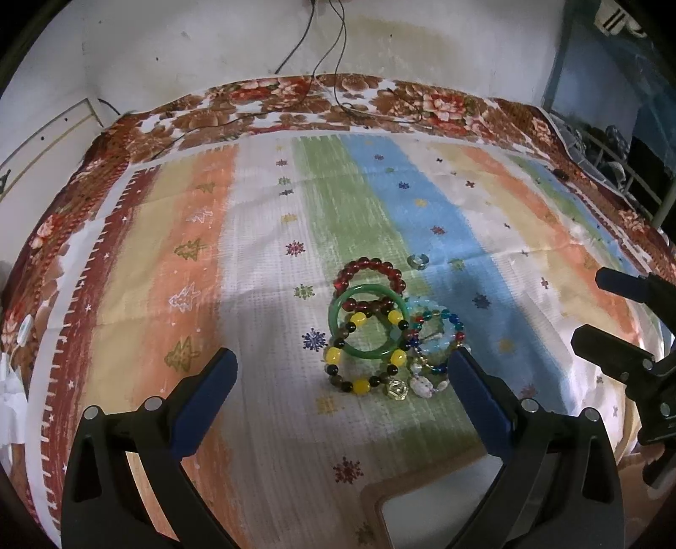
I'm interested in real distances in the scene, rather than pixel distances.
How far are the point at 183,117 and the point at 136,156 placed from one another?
0.20m

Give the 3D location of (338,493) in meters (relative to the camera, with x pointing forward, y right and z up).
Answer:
(0.146, -0.003, -0.160)

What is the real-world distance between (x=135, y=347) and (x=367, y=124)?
0.69 metres

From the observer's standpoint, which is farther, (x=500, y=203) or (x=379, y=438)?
(x=500, y=203)

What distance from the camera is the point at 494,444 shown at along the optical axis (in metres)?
0.06

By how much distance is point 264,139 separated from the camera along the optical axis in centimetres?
49.5

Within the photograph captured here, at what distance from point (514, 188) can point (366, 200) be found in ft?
1.23

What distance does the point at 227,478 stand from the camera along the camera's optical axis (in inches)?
5.46

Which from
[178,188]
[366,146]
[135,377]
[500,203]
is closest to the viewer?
[135,377]

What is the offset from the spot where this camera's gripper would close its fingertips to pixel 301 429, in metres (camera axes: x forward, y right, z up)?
(0.046, -0.032, -0.083)

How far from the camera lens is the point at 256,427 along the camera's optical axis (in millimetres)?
172

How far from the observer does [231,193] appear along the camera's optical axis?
0.36m

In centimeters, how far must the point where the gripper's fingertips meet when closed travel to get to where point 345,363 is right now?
9.6

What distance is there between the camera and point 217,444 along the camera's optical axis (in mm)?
156

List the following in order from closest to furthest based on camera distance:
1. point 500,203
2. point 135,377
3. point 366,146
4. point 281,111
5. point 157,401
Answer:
point 157,401 → point 135,377 → point 500,203 → point 366,146 → point 281,111

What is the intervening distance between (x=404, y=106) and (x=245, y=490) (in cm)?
95.9

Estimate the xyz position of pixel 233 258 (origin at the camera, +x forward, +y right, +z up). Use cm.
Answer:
(28.1, -12.6, 2.4)

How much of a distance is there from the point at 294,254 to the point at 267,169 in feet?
0.71

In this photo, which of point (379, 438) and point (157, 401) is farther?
point (379, 438)

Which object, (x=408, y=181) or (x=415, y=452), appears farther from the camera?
(x=408, y=181)

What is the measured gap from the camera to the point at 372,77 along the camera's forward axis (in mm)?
732

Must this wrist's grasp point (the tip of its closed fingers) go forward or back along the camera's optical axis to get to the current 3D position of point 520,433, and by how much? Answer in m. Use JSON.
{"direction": "back", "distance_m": 0.078}

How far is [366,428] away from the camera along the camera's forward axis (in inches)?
7.19

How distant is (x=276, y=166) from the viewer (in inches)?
16.64

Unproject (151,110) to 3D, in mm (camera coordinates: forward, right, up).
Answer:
(616, -720, 637)

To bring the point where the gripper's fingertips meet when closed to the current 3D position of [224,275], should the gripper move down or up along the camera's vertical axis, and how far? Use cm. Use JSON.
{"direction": "up", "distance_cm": 3.8}

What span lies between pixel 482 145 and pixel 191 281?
808mm
